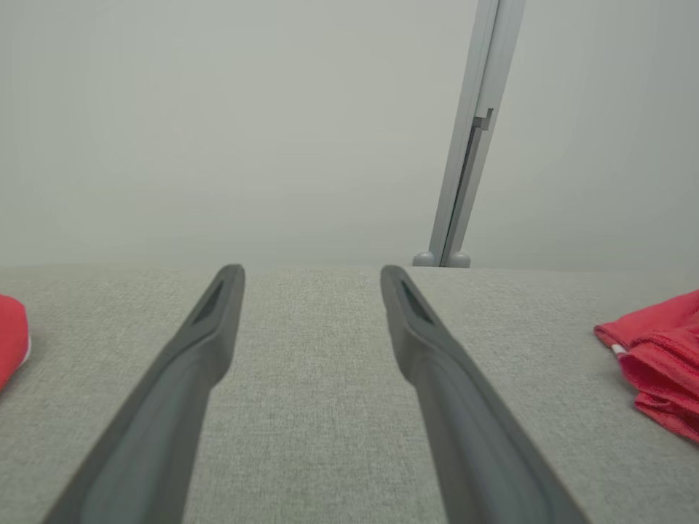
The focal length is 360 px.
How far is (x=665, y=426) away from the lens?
21.5 centimetres

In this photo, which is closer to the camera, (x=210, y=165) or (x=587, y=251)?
(x=210, y=165)

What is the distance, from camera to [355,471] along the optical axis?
17.9 centimetres

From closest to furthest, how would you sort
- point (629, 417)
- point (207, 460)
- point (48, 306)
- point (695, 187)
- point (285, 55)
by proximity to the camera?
point (207, 460) → point (629, 417) → point (48, 306) → point (285, 55) → point (695, 187)

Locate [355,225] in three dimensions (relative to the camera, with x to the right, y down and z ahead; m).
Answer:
(0.011, -0.066, 0.656)

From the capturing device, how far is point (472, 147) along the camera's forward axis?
0.620 metres

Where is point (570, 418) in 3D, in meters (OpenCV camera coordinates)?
(0.130, 0.092, 0.218)

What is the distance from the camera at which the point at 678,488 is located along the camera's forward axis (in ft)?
0.603

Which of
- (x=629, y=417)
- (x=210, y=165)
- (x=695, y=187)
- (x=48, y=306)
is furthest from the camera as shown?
(x=695, y=187)

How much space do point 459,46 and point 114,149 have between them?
1.875 feet

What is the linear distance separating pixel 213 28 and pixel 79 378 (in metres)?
0.497

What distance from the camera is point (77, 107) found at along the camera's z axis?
514 mm

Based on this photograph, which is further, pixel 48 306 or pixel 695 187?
pixel 695 187

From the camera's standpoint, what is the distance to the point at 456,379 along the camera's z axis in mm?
72

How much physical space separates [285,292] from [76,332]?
0.165 m

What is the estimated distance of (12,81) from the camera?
485 millimetres

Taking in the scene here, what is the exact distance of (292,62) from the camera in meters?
0.518

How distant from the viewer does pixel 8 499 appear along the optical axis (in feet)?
0.483

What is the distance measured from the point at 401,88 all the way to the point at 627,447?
0.514 metres

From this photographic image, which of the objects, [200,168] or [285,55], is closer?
[285,55]

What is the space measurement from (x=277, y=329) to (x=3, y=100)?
62.6 cm

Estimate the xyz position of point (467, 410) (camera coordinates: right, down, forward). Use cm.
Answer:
(2.1, 2.7, 6.7)

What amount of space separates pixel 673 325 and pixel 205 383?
1.102 feet
